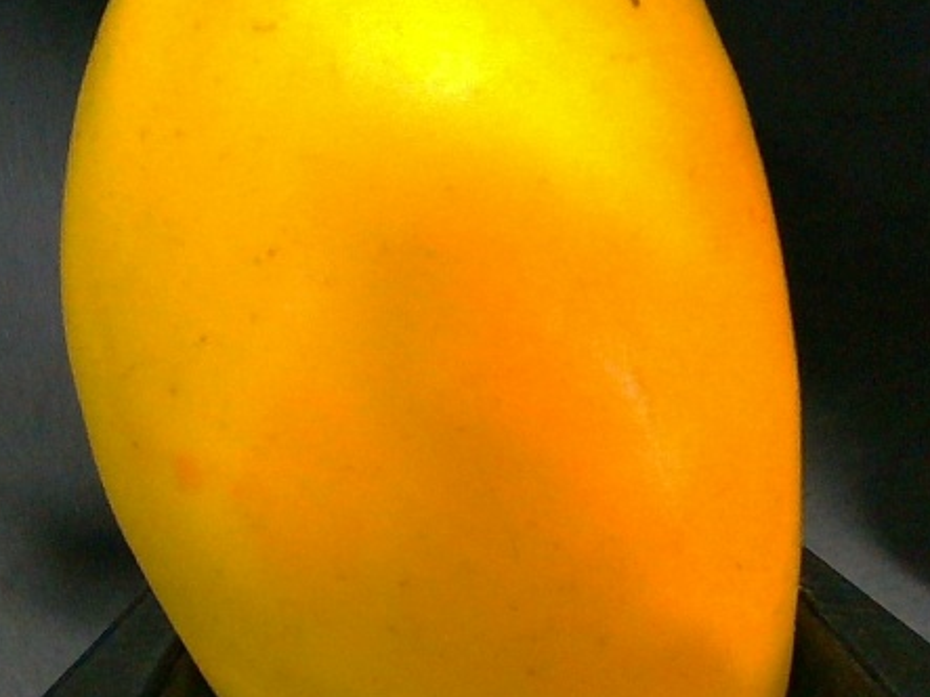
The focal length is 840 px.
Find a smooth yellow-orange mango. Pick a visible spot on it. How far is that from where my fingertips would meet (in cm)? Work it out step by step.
Where the fingertips would meet: at (469, 530), depth ≈ 10.0 cm
Smooth yellow-orange mango: at (437, 355), depth ≈ 5.9 cm
Ahead = object depth - fingertip depth = 5.9 - 10.0 = -4.1 cm
Right of the fingertips ≈ -0.6 cm
Down from the fingertips ≈ -2.2 cm
Total distance = sqrt(ahead^2 + right^2 + down^2) = sqrt((-4.1)^2 + (-0.6)^2 + (-2.2)^2) = 4.7 cm
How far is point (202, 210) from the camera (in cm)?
6.1
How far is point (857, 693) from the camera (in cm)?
7.2
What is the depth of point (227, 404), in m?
0.061
